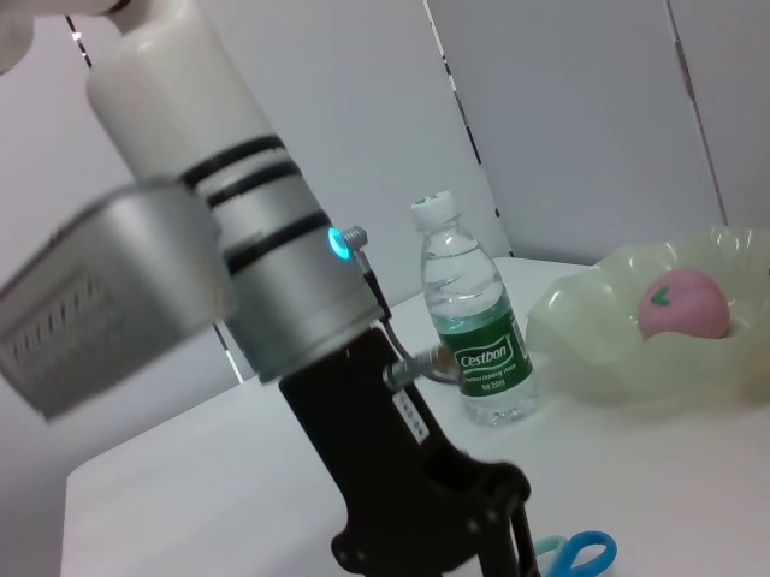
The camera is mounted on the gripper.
The physical width of the bottle comes out to 0.057 meters.
Lengthwise, the bottle comes in at around 0.179 meters.
The distance separating the bottle at (466, 297) and the scissors at (566, 549) is roughly 0.194 meters.
